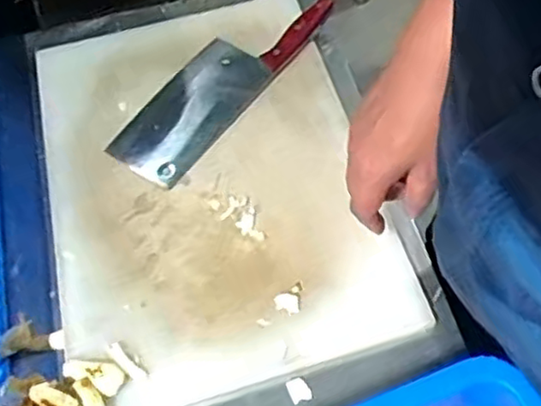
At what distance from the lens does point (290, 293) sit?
1.963 feet

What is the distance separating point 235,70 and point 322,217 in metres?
0.213

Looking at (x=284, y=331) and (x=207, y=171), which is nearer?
(x=284, y=331)

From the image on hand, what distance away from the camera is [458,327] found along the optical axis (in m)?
0.589

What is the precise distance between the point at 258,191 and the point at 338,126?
118mm

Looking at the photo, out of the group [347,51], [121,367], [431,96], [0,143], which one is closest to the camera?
[431,96]

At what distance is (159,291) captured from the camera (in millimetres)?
617

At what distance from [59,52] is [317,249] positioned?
393mm

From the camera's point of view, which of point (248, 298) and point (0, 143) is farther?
point (0, 143)

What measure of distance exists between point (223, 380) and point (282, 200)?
17.7cm

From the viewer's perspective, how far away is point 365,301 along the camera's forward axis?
0.596m

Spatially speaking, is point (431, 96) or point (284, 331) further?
point (284, 331)

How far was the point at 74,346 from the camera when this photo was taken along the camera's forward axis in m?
0.589

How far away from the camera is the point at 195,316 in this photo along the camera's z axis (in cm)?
59.9

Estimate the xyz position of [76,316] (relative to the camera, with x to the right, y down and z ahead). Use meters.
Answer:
(-0.171, 0.100, 0.604)

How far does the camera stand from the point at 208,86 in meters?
0.734

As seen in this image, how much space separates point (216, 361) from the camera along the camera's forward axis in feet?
1.892

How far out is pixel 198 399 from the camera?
57.8 cm

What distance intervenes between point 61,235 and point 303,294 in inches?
9.42

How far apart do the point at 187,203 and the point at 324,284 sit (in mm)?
162

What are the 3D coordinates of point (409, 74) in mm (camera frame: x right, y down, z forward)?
(98, -91, 463)

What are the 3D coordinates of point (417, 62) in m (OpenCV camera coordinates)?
(0.103, -0.098, 0.458)

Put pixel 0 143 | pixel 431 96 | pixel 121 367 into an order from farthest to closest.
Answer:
pixel 0 143, pixel 121 367, pixel 431 96
